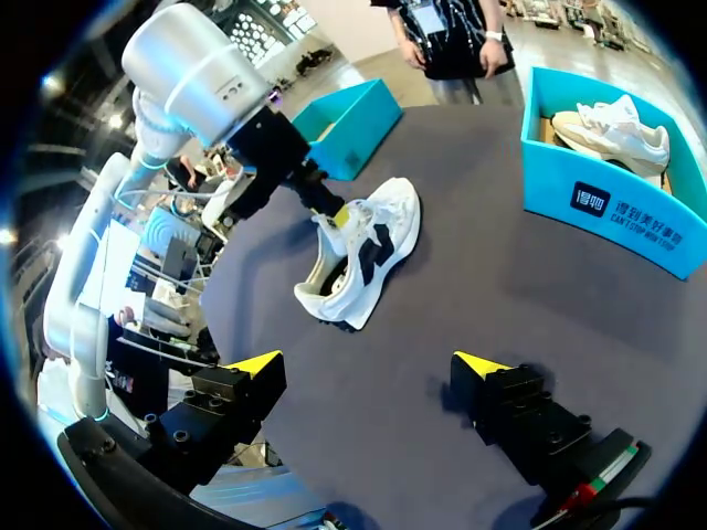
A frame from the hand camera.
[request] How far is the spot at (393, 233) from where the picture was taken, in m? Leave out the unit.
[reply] 0.371
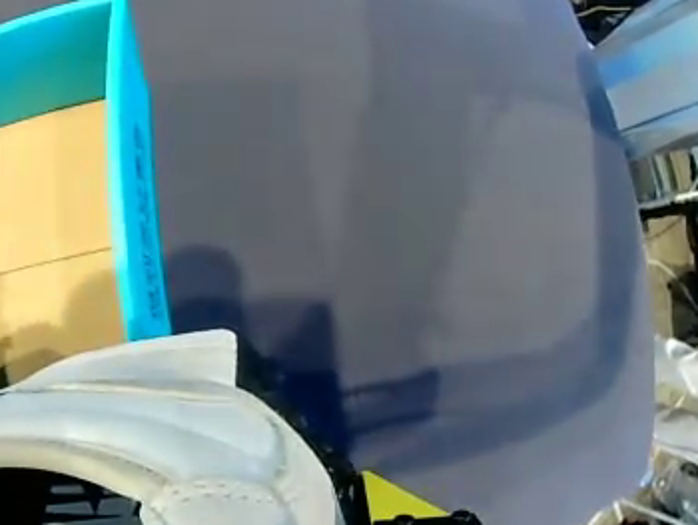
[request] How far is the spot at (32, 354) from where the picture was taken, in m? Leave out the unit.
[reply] 0.279
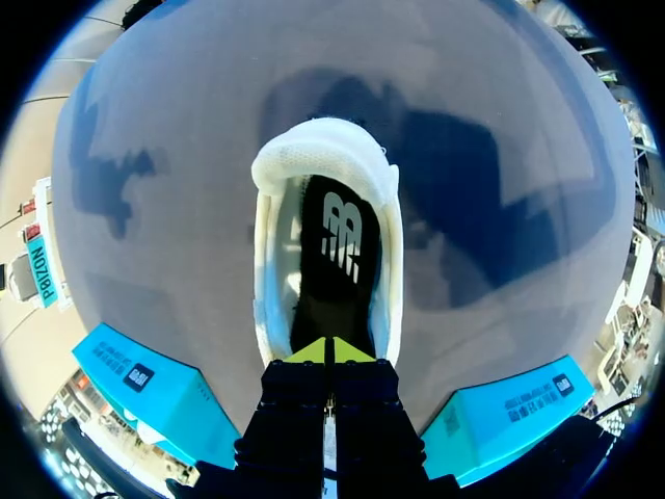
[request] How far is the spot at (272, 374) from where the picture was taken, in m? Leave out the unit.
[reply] 0.073
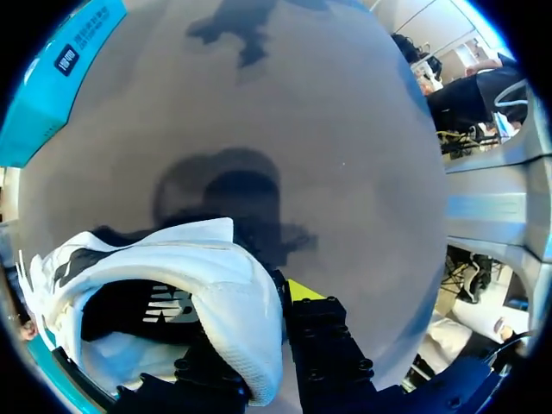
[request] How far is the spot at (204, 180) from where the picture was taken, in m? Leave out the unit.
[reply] 0.157
